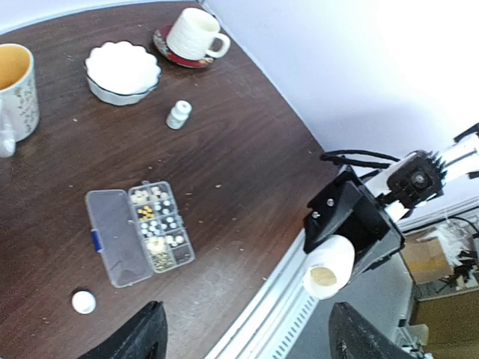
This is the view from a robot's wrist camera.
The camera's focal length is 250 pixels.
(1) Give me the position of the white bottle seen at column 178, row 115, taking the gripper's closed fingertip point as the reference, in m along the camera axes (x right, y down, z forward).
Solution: (-0.115, -0.173, 0.311)
